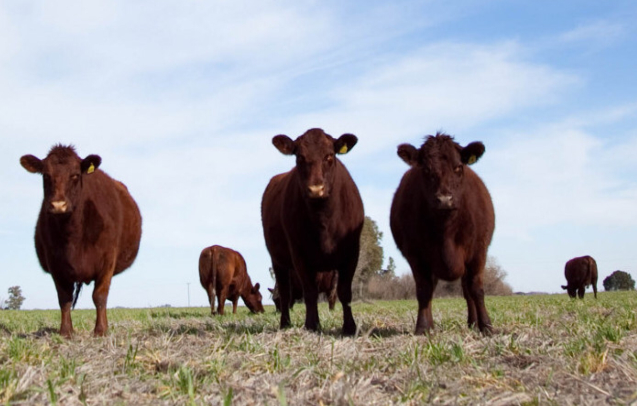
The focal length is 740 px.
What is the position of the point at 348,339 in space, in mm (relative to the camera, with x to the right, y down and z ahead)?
(262, 1186, 6414)

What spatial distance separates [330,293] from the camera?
1098 centimetres

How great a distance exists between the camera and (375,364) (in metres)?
5.01

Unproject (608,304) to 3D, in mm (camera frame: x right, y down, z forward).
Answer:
(6171, 2159, 15711)

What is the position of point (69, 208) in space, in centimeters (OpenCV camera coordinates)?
(-277, 6, 822)

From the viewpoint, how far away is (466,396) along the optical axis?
157 inches

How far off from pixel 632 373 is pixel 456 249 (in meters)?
3.52

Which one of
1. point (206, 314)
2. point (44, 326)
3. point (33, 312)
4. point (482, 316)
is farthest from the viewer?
point (33, 312)

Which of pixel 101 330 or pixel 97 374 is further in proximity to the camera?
pixel 101 330

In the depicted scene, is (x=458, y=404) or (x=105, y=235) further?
(x=105, y=235)

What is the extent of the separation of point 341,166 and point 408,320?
2.83 meters

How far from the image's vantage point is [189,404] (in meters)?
3.65

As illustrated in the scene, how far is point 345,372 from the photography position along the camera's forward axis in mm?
4598

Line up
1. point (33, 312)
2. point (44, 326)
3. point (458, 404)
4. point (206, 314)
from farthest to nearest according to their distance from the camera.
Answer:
point (33, 312)
point (206, 314)
point (44, 326)
point (458, 404)

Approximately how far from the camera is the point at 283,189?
9844 mm

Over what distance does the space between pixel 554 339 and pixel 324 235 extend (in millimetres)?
3054

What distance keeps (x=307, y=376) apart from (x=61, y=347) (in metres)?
2.77

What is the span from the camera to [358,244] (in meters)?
8.87

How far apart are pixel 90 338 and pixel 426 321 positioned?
139 inches

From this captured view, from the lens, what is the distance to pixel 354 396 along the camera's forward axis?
385 cm

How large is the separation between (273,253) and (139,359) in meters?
5.43

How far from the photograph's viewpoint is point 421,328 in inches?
311

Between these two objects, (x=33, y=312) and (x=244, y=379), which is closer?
(x=244, y=379)
